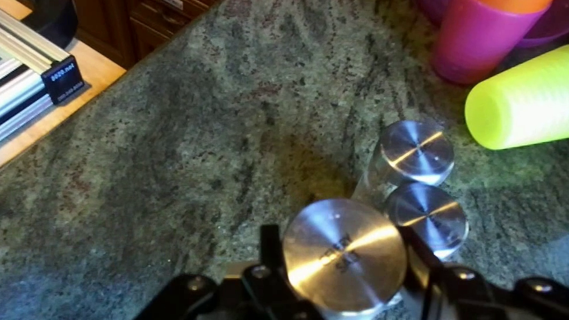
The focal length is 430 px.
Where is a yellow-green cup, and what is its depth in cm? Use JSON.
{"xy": [544, 102], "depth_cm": 32.7}
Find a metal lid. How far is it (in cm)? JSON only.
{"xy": [420, 208], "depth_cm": 22.4}
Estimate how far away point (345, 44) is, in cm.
42.5
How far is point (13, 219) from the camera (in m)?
0.303
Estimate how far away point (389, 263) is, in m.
0.143
